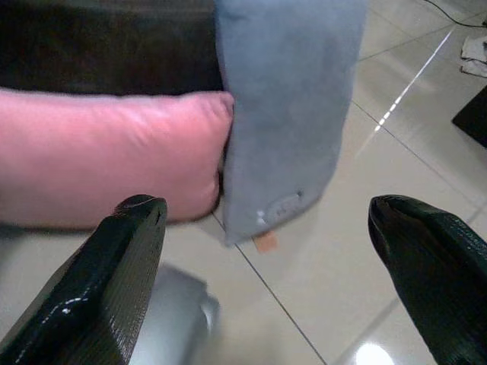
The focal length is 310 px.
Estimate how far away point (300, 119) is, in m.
0.428
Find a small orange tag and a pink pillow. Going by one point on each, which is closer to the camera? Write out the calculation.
Small orange tag: pixel (266, 243), depth ≈ 59.6 cm
Pink pillow: pixel (78, 153), depth ≈ 40.7 cm
Depths: 40.7 < 59.6
Answer: pink pillow
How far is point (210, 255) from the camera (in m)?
0.554
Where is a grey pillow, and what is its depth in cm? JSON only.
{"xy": [288, 52], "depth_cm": 37.1}
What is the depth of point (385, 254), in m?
0.093
